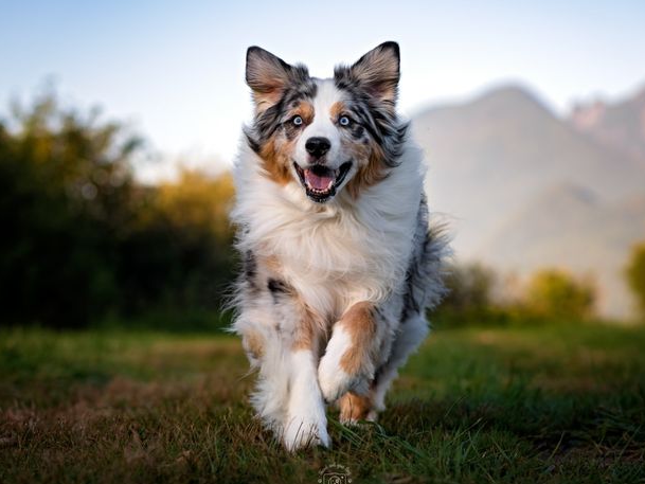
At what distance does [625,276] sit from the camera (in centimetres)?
2776

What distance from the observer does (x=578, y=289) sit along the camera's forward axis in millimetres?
27192

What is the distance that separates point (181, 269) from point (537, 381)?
52.9ft

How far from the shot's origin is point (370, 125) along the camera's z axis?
14.9ft

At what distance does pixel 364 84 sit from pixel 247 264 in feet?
4.27

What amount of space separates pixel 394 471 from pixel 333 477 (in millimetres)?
258

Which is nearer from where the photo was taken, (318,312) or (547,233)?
(318,312)

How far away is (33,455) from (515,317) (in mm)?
19001

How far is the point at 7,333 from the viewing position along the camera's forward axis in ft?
38.2

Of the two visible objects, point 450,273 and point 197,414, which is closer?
point 197,414

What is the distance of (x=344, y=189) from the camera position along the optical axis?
4482mm

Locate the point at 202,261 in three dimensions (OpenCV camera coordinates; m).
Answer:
(-3.53, 0.56, 22.95)

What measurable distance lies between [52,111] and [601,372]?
68.4ft

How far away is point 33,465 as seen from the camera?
3472mm

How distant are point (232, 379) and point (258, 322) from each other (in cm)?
309

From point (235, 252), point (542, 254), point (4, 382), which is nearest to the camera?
point (235, 252)

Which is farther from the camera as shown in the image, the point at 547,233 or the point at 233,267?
the point at 547,233

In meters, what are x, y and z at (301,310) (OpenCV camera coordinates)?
(-0.12, 0.38, 4.29)

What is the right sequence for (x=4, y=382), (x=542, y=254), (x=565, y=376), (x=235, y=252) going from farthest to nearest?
(x=542, y=254)
(x=565, y=376)
(x=4, y=382)
(x=235, y=252)

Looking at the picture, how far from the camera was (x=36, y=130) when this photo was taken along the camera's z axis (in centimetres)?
2455

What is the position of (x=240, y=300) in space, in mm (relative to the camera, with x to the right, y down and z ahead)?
(-482, 344, 4588)

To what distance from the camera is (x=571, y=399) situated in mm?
5448

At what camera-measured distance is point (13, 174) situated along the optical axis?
17.0m
